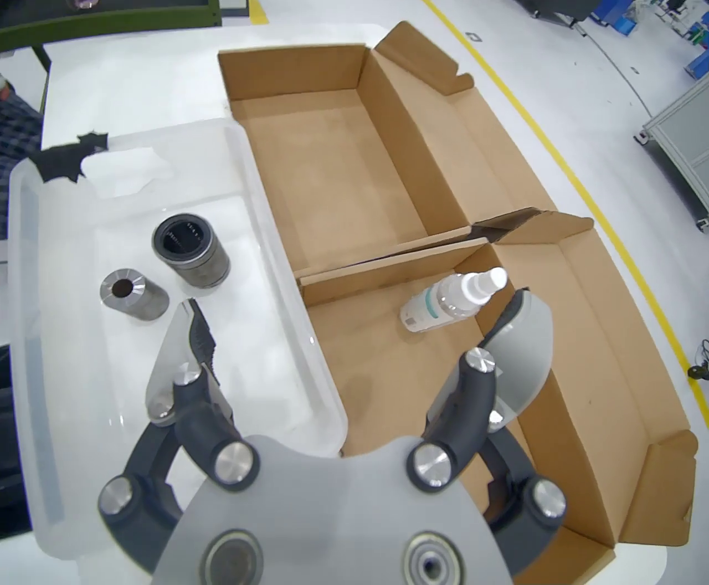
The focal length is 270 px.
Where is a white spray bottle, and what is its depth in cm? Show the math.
Pixel: (451, 302)
Edges: (445, 277), (463, 320)
Apparent span = sqrt((463 - 445)^2 + (320 - 277)^2) = 47 px
True span ≈ 4.0 cm
Depth = focal length * true span / apparent span = 270 * 4.0 / 47 = 23.0 cm
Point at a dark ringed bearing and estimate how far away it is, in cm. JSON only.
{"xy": [190, 257], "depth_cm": 22.5}
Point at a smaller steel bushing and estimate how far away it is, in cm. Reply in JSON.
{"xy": [133, 294], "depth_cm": 22.6}
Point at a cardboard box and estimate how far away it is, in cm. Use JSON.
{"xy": [580, 332], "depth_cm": 31.5}
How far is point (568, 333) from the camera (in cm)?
29.6
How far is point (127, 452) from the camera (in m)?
0.23
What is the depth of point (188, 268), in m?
0.23
